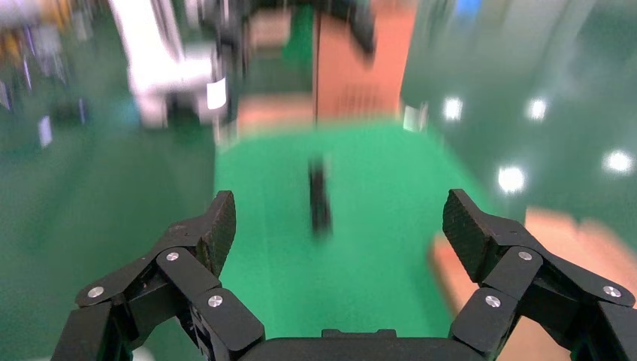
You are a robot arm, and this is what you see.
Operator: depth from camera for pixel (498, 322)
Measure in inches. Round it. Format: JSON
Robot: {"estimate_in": 3}
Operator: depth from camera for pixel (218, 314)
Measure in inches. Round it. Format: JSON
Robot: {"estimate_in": 3}
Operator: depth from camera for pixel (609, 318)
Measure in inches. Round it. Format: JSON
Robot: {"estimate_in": 3}
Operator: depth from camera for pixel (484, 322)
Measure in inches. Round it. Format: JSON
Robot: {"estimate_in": 3}
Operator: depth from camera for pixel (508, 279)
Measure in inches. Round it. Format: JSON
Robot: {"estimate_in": 3}
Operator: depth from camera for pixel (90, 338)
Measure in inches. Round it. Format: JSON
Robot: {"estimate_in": 3}
